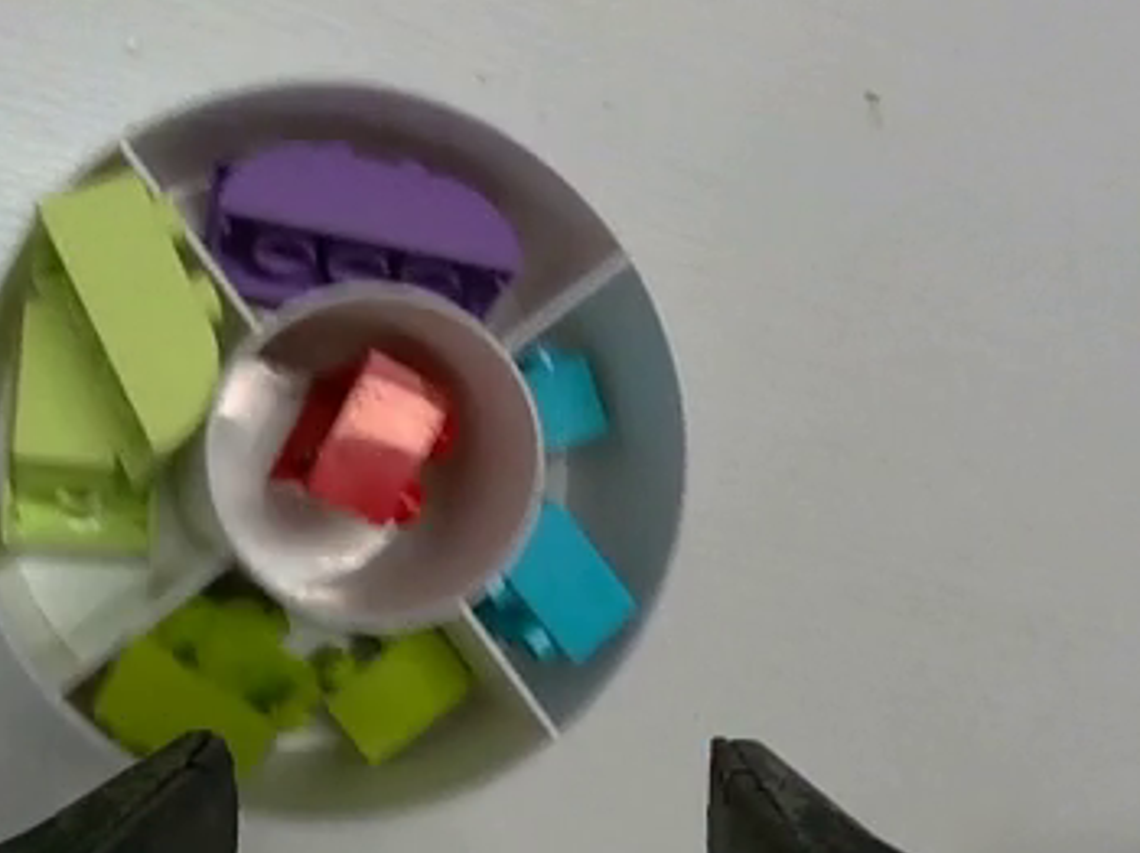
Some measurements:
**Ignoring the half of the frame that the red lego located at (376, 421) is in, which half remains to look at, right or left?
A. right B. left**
A

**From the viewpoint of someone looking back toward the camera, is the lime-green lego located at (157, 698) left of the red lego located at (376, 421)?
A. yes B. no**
B

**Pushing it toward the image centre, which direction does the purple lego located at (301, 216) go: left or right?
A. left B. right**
B

